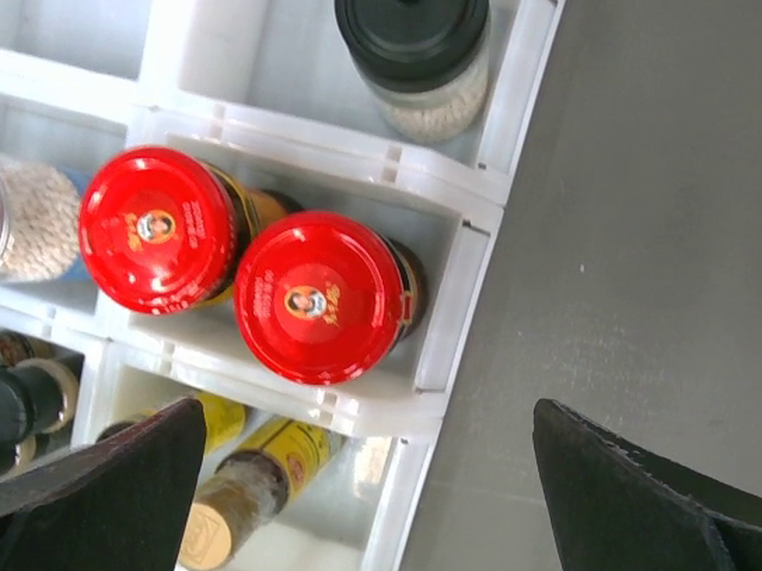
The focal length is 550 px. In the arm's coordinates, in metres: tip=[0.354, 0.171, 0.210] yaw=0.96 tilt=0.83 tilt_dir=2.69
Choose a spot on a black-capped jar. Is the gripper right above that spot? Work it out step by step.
Black-capped jar: at (411, 52)
Where the gripper would land: (420, 358)
Offset right in the image ≈ 0.003 m
Offset up in the image ≈ 0.129 m
Image right, in the arm's axes = (cos(yaw), sin(yaw)) = (cos(0.96), sin(0.96)) = (0.574, 0.819)
Image up, in the arm's axes = (-sin(yaw), cos(yaw)) = (-0.819, 0.574)
Move = offset right · image right + offset up · image up = 0.003 · (0.574, 0.819) + 0.129 · (-0.819, 0.574) = (-0.104, 0.077) m
New position = tip + move = (0.354, 0.171) + (-0.104, 0.077) = (0.250, 0.248) m
Length of the move = √((-0.104)² + 0.077²) = 0.129 m
Lined up (within 0.02 m)? 0.129 ≥ 0.02, so no
